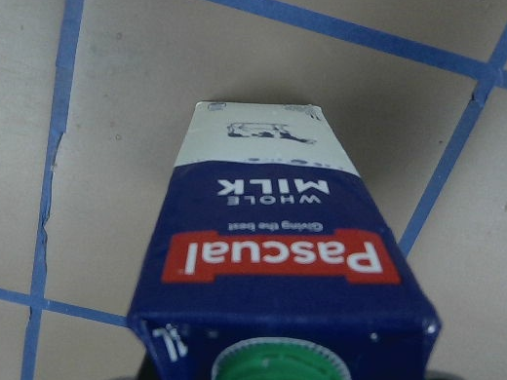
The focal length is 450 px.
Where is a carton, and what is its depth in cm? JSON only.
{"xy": [272, 251], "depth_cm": 11.8}
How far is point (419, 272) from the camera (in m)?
0.31
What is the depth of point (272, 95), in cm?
26.5
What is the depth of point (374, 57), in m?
0.26
